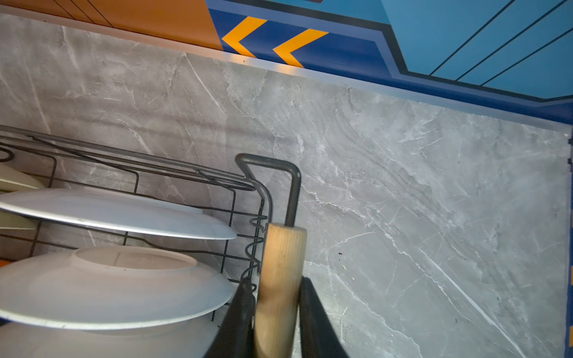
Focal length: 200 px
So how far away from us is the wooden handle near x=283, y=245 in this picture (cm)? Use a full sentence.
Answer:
Looking through the camera, the wooden handle near x=283, y=245 is about 8.2 centimetres away.
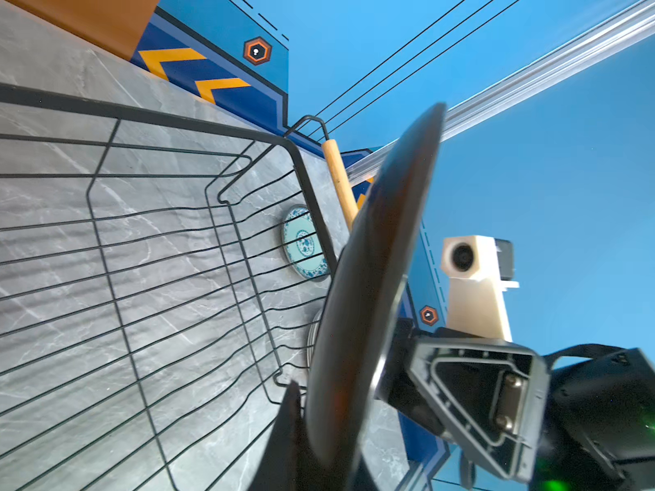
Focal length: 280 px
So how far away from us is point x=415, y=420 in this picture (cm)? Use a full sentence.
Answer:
Looking through the camera, point x=415, y=420 is about 20.6 centimetres away.
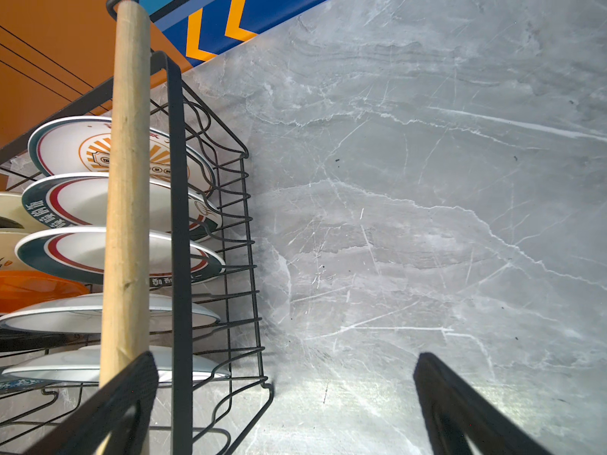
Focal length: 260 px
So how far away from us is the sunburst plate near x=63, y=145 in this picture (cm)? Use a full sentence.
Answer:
Looking through the camera, the sunburst plate near x=63, y=145 is about 23.4 centimetres away.
